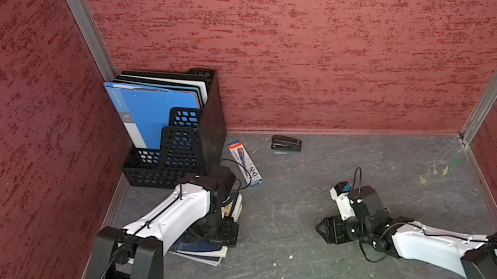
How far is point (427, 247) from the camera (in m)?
0.593
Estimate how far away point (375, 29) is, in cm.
95.1
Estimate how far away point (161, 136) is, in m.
0.902
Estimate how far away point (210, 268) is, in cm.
91.5
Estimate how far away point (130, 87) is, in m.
0.906
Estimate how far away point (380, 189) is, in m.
1.091
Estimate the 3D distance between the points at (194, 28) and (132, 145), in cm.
40.4
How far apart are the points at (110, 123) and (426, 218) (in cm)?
101.7
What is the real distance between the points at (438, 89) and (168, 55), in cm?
85.3
